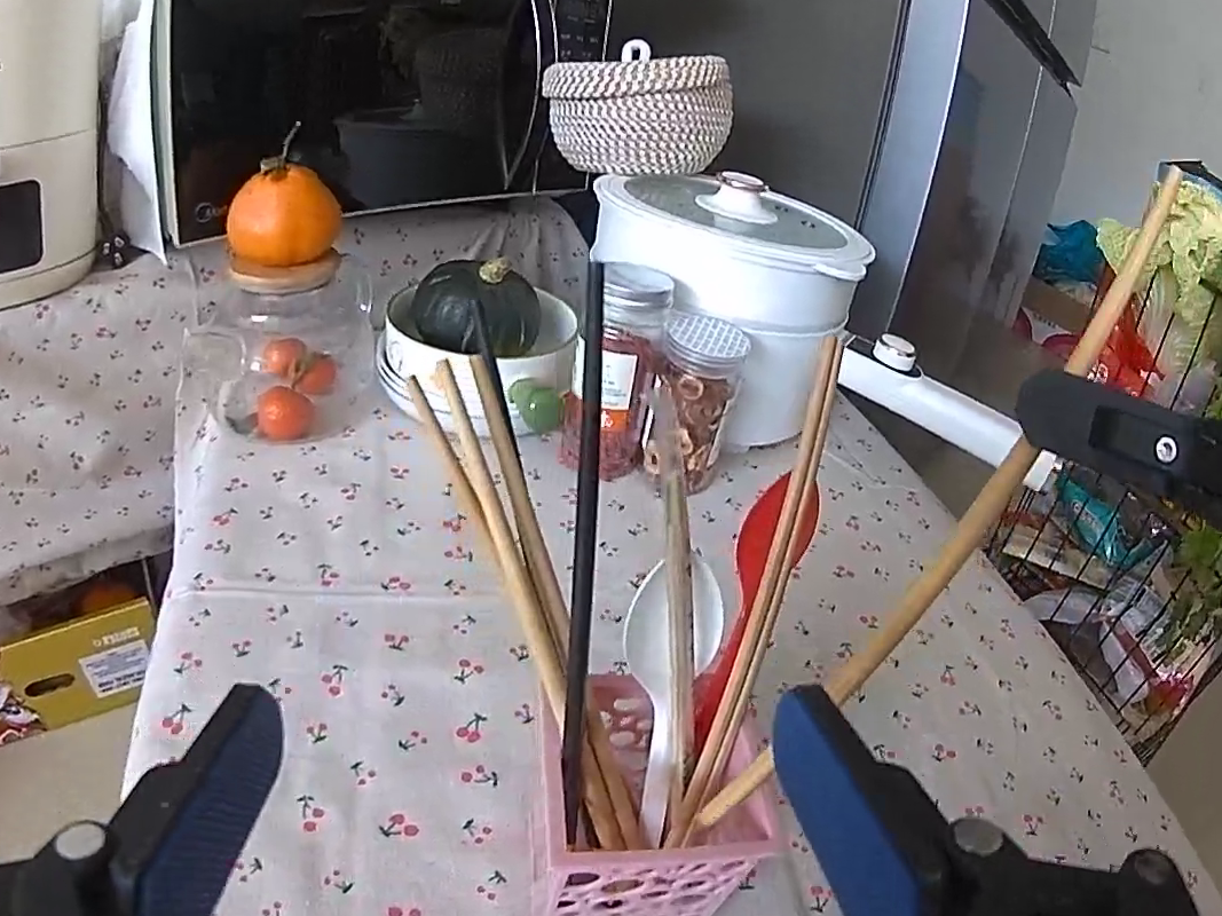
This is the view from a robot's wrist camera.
Is `depth(the white cooker) - depth(the white spoon near (647,621))` negative or positive? Answer: positive
Imagine a barrier running down the right edge of the frame. Which would be nearer to it sideways, the dark squash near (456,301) or the red spoon near (762,523)? Answer: the red spoon
If the photo is trimmed a little at a time from the top, which of the white spoon near (647,621) or the dark squash gets cut off first? Answer: the dark squash
Suppose the lens is sharp at the distance of the white cooker. Is the white spoon near (647,621) blurry from being in front of the focus or behind the focus? Answer: in front of the focus
Dragging both straight at the camera, does the dark squash reach it after the red spoon near (762,523)? Answer: yes
If the items were numbered upward starting from the bottom of the picture, which of the red spoon near (762,523) or the white cooker gets the larger number? Answer: the white cooker
